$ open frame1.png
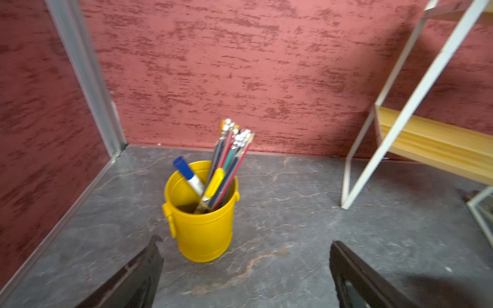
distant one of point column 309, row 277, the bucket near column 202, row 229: point column 309, row 277
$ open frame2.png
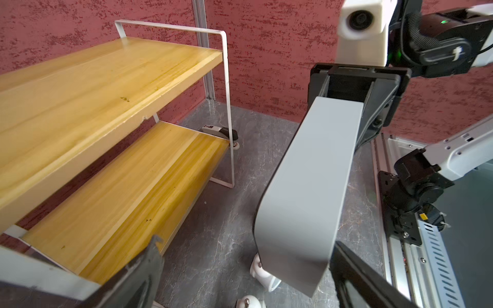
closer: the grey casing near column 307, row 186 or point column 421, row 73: grey casing near column 307, row 186
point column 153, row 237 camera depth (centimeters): 23.3
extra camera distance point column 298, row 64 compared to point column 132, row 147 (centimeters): 28.4
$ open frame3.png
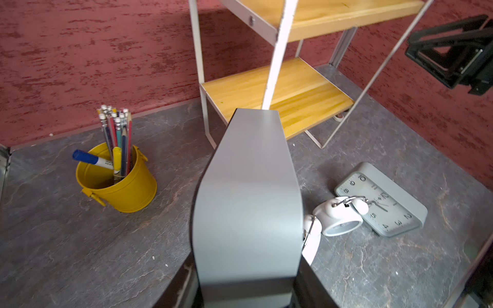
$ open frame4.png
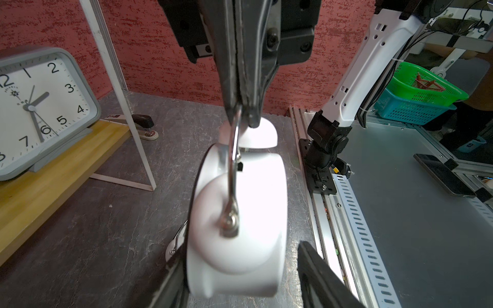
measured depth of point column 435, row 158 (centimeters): 58.0
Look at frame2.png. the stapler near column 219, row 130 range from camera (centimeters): 59.7
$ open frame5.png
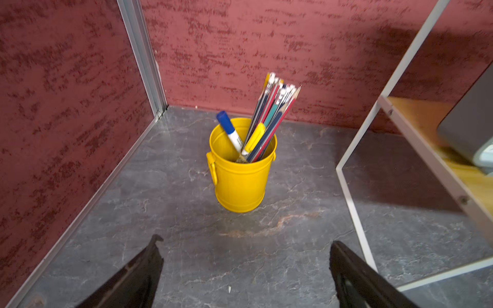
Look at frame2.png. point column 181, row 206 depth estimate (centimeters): 28.0
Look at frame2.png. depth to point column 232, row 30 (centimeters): 67.4
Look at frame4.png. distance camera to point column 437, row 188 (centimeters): 50.2
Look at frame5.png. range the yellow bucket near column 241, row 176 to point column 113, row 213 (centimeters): 22.0
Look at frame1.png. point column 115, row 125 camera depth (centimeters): 44.8
